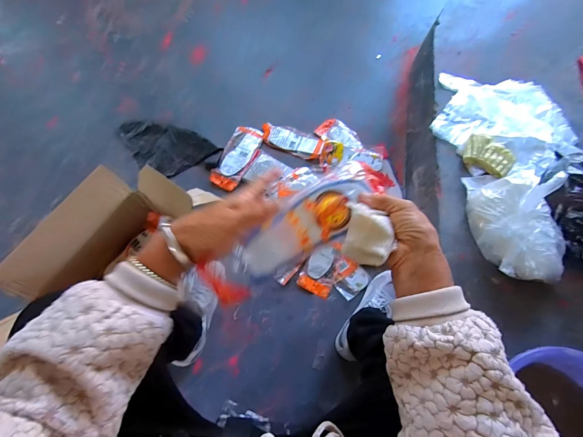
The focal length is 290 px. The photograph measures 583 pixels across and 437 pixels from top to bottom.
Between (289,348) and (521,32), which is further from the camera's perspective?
(521,32)

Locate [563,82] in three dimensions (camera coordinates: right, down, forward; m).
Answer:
(0.771, -0.387, 0.816)

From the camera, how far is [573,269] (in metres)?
0.629

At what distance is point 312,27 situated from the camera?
1055mm

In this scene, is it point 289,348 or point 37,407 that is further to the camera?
point 289,348

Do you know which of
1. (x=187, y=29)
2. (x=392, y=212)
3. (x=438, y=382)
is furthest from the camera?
(x=187, y=29)

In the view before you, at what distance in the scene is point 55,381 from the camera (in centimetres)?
23.0

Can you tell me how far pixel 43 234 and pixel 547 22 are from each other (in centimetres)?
147.2

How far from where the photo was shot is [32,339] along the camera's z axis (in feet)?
0.748

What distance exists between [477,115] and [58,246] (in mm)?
997

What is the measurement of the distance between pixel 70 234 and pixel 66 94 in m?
0.627

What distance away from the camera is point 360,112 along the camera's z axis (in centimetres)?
100.1

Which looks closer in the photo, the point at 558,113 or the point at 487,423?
the point at 487,423

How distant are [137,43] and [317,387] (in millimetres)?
1248

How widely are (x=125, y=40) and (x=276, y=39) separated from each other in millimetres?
546

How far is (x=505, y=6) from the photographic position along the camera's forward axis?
0.947 metres

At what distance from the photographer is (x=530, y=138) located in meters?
0.712

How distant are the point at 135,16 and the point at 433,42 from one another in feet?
3.493

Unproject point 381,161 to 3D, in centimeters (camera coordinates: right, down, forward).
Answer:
(27.9, -17.6, 89.1)

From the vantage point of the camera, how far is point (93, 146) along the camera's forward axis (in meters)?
0.851

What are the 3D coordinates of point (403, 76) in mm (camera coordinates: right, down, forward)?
(406, -514, 1044)

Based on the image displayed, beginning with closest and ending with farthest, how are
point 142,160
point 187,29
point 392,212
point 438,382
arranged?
point 438,382 → point 392,212 → point 142,160 → point 187,29

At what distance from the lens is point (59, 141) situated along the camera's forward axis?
85.8cm
